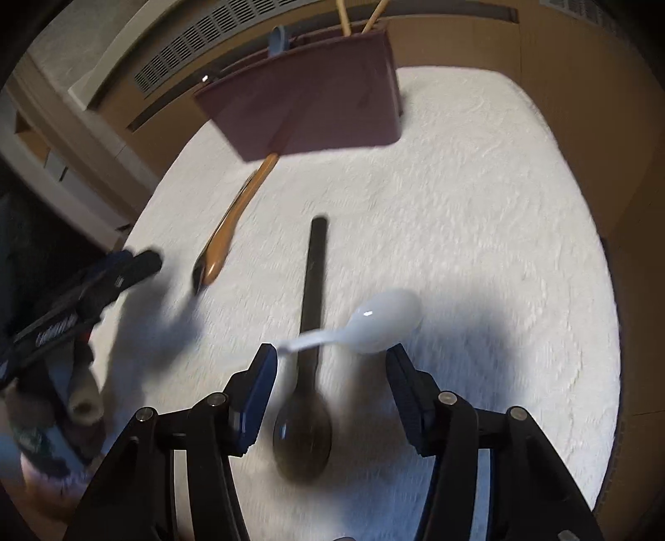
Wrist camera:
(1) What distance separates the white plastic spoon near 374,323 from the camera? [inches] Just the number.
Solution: 5.0
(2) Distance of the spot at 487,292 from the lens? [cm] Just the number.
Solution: 11.5
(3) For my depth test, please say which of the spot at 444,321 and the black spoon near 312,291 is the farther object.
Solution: black spoon near 312,291
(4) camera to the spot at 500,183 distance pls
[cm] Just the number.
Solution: 14.0
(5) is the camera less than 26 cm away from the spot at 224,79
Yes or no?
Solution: yes
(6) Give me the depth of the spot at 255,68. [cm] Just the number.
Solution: 14.0
